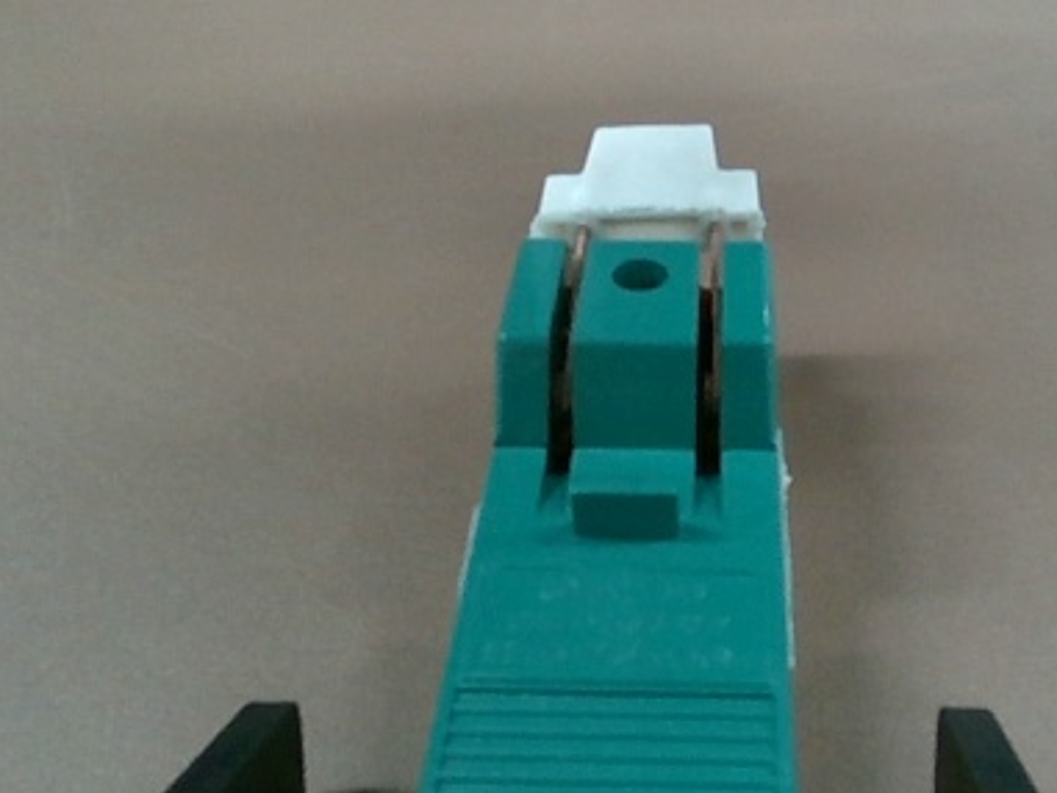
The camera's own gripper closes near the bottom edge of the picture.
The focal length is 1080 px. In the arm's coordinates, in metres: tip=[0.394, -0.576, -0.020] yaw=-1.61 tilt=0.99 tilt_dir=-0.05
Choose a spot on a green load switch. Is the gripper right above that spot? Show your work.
Green load switch: pixel (622, 661)
Spot straight below the gripper: (620, 773)
Offset right in the image ~ 0.002 m
Offset up in the image ~ -0.009 m (as if seen from straight overhead; perspective puts the point's pixel above the landing spot)
Image right, in the arm's axes = (cos(yaw), sin(yaw)) = (cos(-1.61), sin(-1.61)) = (-0.039, -0.999)
Image up, in the arm's axes = (-sin(yaw), cos(yaw)) = (0.999, -0.039)
Move = offset right * image right + offset up * image up = 0.002 * (-0.039, -0.999) + (-0.009) * (0.999, -0.039) = (-0.009, -0.002) m
New position = tip + move = (0.394, -0.576) + (-0.009, -0.002) = (0.385, -0.578) m
Length of the move = sqrt((-0.009)**2 + (-0.002)**2) = 0.009 m
Lined up (within 0.02 m)? 0.009 < 0.02, so yes
